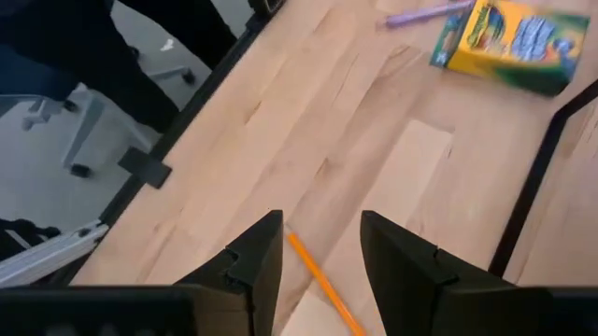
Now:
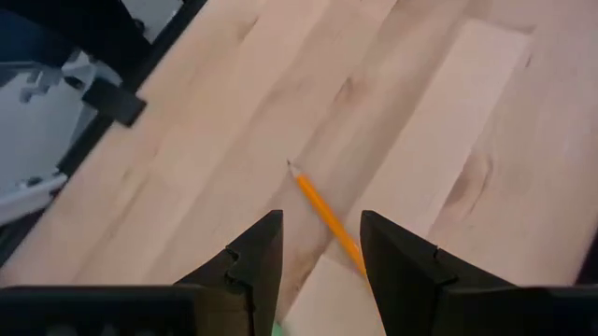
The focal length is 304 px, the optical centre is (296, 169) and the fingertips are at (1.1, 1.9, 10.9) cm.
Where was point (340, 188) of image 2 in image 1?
[319, 243]
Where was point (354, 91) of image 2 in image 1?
[329, 169]
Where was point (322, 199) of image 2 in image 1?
[306, 251]
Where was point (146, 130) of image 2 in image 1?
[172, 192]
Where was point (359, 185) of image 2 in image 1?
[332, 241]
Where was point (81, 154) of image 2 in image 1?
[119, 209]
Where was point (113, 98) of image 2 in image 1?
[144, 164]
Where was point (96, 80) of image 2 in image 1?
[130, 148]
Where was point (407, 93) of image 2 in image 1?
[367, 173]
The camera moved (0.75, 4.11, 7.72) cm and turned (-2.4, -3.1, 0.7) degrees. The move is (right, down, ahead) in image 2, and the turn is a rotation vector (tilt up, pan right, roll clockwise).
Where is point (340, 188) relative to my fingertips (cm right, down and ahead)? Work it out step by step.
In image 1: (319, 243)
Lens distortion: small
Corrected for the turn = (319, 243) rotated by (2.4, 3.1, -0.7) degrees = (336, 230)
Disparity in y = 230 - 188 = 42 px
Pixels from centre = 230 - 169 = 61 px
Depth = (focal length × move down - pixels from centre × move ahead) / disparity = (304 × 4.11 - 61 × 7.72) / 42 = (1249.44 - 470.92) / 42 = 778.52 / 42 = 18.5 cm
Right of the camera = (x - centre x) × depth / focal length = (340 - 296) × 18.5 / 304 = 2.7 cm
Down from the camera = (y - centre y) × depth / focal length = (188 - 169) × 18.5 / 304 = 1.2 cm
Offset = (right, down, depth) - fingertips = (2.7, 1.2, 18.5) - (1.1, 1.9, 10.9) = (1.6, -0.7, 7.6) cm
Between the fingers? no
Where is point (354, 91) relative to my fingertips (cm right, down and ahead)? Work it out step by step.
In image 1: (329, 169)
Lens distortion: small
Corrected for the turn = (329, 169) rotated by (2.4, 3.1, -0.7) degrees = (346, 156)
Disparity in y = 156 - 91 = 65 px
Pixels from centre = 156 - 169 = -13 px
Depth = (focal length × move down - pixels from centre × move ahead) / disparity = (304 × 4.11 - (-13) × 7.72) / 65 = (1249.44 - (-100.36)) / 65 = 1349.8 / 65 = 20.8 cm
Right of the camera = (x - centre x) × depth / focal length = (354 - 296) × 20.8 / 304 = 4.0 cm
Down from the camera = (y - centre y) × depth / focal length = (91 - 169) × 20.8 / 304 = -5.3 cm
Offset = (right, down, depth) - fingertips = (4.0, -5.3, 20.8) - (1.1, 1.9, 10.9) = (2.9, -7.2, 9.9) cm
Between the fingers? no
